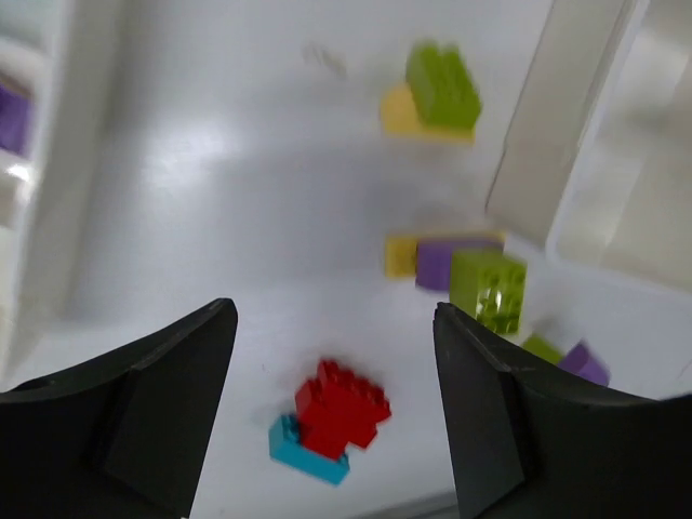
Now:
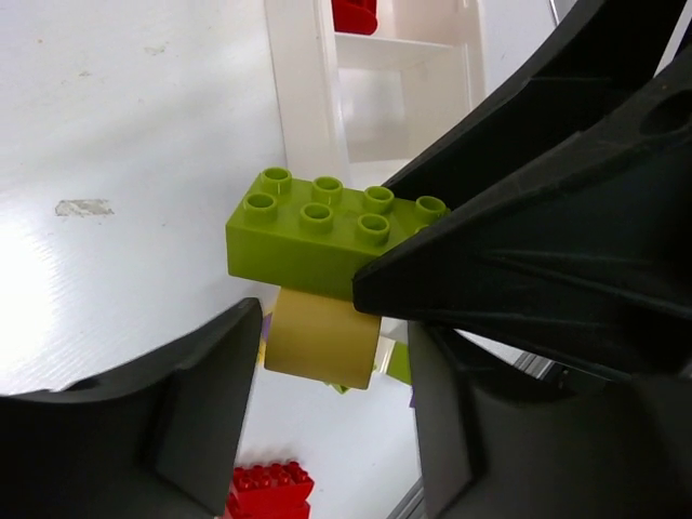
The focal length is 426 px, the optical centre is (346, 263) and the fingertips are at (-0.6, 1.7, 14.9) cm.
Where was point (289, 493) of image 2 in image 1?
[365, 409]
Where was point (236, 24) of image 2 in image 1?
out of view
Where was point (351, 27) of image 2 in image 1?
out of view
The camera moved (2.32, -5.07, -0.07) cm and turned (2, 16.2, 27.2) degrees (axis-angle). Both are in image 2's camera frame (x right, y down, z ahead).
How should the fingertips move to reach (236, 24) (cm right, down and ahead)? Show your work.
In image 1: out of view, so can't triangulate
Depth ≈ 31.0 cm
Right of the camera ≈ -8.1 cm
Down from the camera ≈ -17.6 cm
Offset = (right, down, depth) − fingertips = (-8.1, -17.6, 31.0) − (-0.6, 1.7, 14.9) = (-7.5, -19.3, 16.1) cm
Between the fingers? no
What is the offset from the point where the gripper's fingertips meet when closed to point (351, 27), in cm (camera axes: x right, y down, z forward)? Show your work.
In image 1: out of view, so can't triangulate
Depth ≈ 30.3 cm
Right of the camera = (x − centre x) × depth ÷ focal length = (351 − 346) × 30.3 ÷ 426 = 0.4 cm
Down from the camera = (y − centre y) × depth ÷ focal length = (27 − 263) × 30.3 ÷ 426 = -16.8 cm
Offset = (right, down, depth) − fingertips = (0.4, -16.8, 30.3) − (-0.6, 1.7, 14.9) = (1.0, -18.5, 15.4) cm
Between the fingers? no
